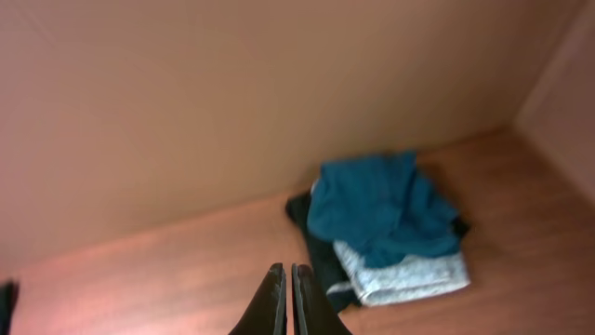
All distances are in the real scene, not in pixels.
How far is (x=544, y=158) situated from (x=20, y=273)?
4.181 feet

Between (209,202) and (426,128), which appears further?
(209,202)

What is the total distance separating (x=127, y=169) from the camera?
57.7 centimetres

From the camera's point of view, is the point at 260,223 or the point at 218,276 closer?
the point at 218,276

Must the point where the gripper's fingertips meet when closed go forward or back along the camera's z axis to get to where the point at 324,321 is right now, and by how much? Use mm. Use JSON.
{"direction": "back", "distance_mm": 36}

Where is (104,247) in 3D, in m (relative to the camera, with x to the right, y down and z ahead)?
(-0.480, 0.203, 0.756)

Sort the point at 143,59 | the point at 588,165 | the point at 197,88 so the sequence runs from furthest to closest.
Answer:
the point at 588,165
the point at 197,88
the point at 143,59

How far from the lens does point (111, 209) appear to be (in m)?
0.669

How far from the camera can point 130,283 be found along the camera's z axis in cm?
67.7

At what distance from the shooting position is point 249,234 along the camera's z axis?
0.687 m

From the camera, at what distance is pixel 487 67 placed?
541 mm

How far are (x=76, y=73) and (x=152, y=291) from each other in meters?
0.467

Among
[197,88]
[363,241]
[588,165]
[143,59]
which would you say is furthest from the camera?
[588,165]

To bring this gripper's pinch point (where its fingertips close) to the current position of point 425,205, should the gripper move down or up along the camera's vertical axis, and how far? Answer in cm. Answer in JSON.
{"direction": "down", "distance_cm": 3.4}

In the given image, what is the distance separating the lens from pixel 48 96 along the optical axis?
0.425 meters

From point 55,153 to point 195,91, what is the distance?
0.277 m

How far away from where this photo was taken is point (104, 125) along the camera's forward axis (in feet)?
1.589

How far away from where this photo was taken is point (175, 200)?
68.8 cm

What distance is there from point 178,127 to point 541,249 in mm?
678

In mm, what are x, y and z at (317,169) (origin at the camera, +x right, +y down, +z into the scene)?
(53, 7, 697)

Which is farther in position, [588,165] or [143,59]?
[588,165]

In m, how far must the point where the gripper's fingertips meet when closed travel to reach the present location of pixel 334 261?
0.499

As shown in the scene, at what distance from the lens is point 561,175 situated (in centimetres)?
60.9

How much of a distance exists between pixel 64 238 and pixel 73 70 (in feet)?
1.680

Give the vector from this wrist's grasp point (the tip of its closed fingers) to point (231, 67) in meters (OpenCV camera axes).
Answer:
(-0.093, -0.181, 0.349)

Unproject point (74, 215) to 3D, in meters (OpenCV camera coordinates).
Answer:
(-0.484, 0.107, 0.659)

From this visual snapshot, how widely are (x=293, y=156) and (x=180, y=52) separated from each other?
309mm
